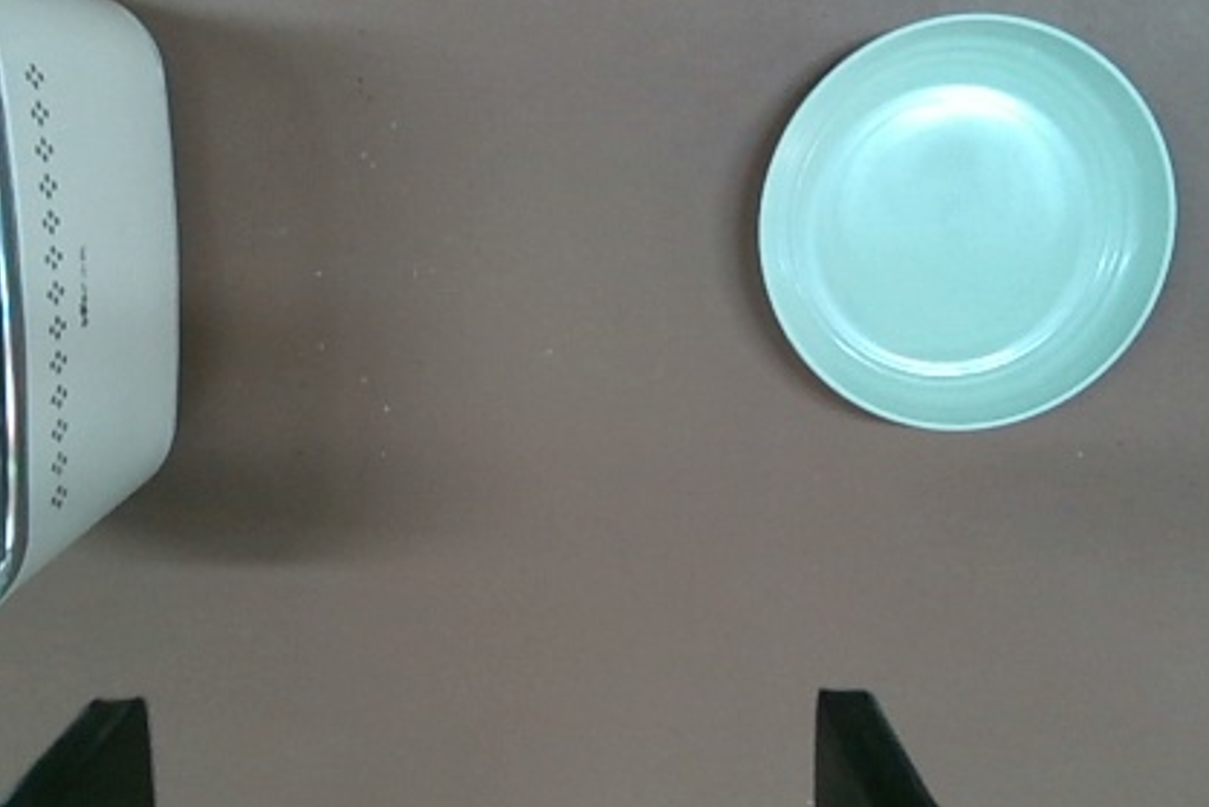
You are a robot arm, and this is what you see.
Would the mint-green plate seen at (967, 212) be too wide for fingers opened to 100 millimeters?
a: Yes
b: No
a
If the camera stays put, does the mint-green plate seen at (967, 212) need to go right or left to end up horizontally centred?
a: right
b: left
b
